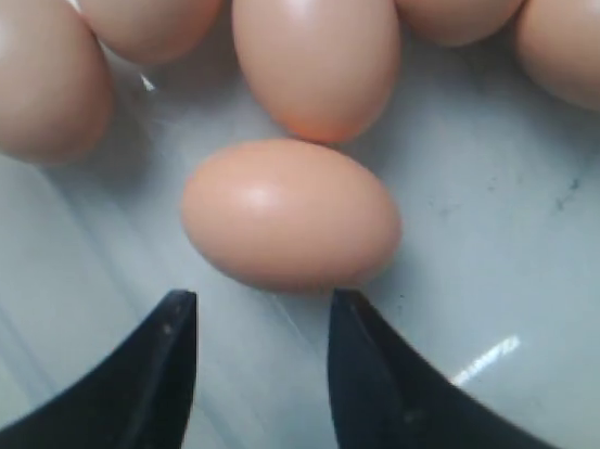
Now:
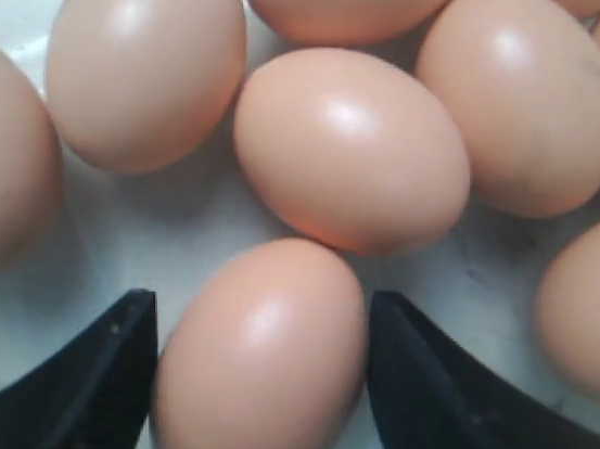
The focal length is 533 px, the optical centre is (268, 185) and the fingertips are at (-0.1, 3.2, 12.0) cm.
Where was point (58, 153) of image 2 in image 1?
[97, 51]
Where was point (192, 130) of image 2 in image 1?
[194, 19]
